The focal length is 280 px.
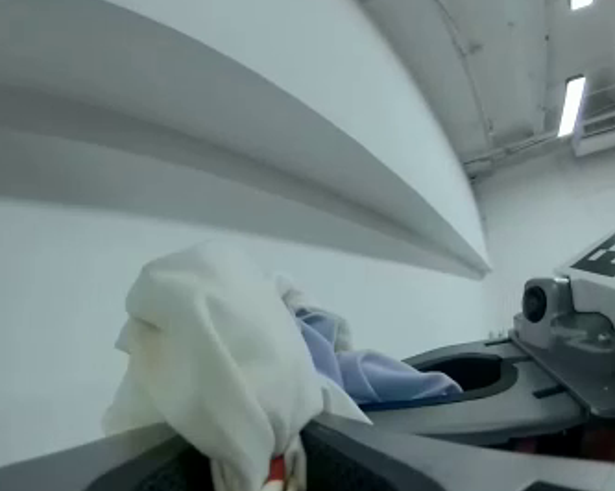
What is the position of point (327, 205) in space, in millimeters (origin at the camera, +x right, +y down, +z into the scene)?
(47, -91, 651)

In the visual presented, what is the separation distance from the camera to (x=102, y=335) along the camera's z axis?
227mm

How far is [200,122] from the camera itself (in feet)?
1.172

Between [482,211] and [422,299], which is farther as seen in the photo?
[482,211]

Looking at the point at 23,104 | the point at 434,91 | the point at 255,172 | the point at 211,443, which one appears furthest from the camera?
the point at 434,91

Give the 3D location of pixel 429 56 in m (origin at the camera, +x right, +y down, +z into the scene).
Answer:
(1.022, -1.519, 2.050)

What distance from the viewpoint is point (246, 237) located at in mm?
429

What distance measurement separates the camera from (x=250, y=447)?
6.6 centimetres

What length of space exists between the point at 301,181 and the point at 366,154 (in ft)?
0.470

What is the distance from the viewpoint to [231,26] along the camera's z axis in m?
0.278

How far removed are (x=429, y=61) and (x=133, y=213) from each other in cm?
264.1

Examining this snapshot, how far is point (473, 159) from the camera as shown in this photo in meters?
3.800

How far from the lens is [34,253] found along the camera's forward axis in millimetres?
190

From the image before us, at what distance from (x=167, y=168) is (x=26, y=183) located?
0.575 ft

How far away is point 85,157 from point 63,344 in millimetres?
211

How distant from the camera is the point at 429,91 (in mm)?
2462

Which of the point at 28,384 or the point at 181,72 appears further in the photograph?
the point at 181,72
